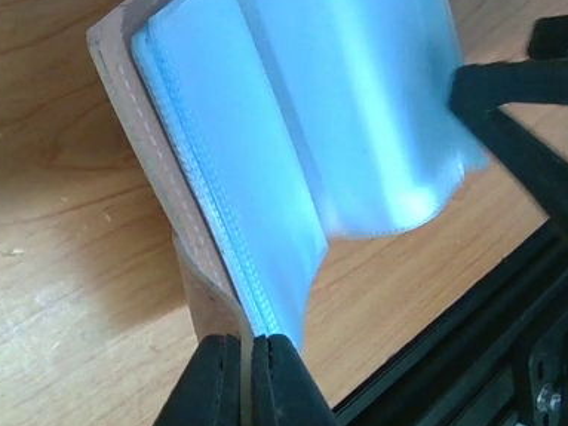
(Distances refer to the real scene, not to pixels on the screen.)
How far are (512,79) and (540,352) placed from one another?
212 mm

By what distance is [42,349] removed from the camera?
5.94 inches

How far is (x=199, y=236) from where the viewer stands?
4.77 inches

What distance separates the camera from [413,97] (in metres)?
0.173

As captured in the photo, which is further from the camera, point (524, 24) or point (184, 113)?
point (524, 24)

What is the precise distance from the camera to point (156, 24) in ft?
0.350

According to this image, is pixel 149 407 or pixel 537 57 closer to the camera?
pixel 149 407

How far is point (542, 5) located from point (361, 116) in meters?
0.185

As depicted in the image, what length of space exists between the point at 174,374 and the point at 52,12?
0.111 m

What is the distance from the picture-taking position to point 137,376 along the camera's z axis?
17.2 cm

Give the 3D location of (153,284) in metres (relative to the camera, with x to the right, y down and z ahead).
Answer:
(-0.038, 0.021, 0.170)

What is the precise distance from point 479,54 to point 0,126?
0.693 feet

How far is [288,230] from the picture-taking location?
15.7 cm

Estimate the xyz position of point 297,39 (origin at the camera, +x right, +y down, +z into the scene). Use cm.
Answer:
(0.4, -4.8, 15.9)

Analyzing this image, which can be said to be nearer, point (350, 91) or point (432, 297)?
point (350, 91)

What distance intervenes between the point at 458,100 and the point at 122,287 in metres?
0.114

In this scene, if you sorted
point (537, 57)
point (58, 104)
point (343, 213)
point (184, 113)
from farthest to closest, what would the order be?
point (537, 57), point (343, 213), point (58, 104), point (184, 113)

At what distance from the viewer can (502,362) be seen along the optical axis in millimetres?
323

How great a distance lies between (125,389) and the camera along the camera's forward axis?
0.558 ft

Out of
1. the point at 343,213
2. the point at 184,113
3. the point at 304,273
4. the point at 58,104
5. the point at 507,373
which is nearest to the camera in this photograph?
the point at 184,113

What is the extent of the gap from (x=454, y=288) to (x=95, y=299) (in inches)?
7.04

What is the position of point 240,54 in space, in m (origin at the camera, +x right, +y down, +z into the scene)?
(-0.011, -0.041, 0.147)

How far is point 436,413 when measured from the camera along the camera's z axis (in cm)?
28.6
